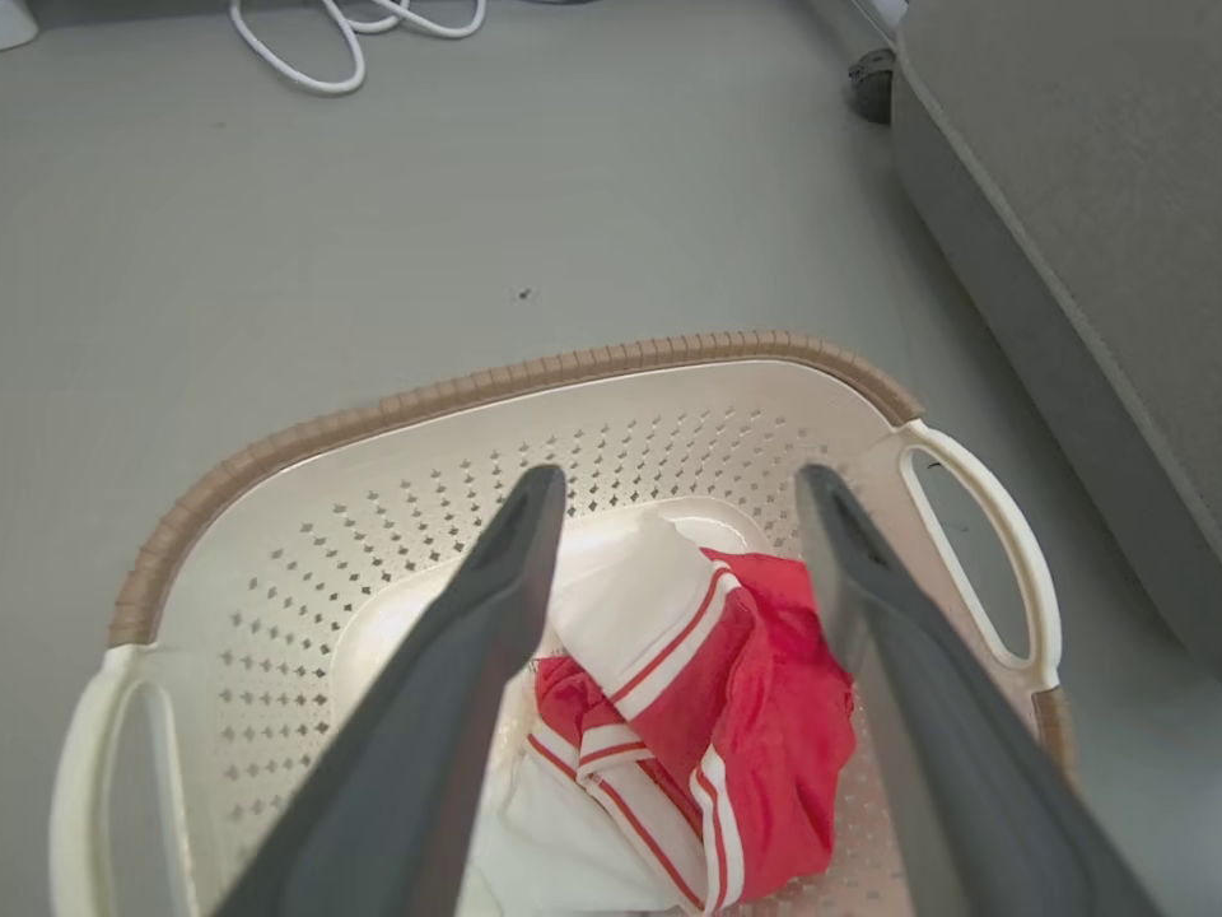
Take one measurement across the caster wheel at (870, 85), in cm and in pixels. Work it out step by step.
Physical size ≈ 6.1 cm
Endpoints: (867, 120), (873, 51)
Apparent size = sqrt((873 - 867)^2 + (120 - 51)^2) = 69 px
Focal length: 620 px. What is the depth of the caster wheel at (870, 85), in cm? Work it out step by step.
Depth = focal length * physical size / apparent size = 620 * 6.1 / 69 = 54.8 cm
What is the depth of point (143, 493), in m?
0.321
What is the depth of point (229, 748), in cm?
21.3
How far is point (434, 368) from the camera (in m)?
0.385
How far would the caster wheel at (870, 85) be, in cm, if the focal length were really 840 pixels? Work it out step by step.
Depth = focal length * physical size / apparent size = 840 * 6.1 / 69 = 74.3 cm
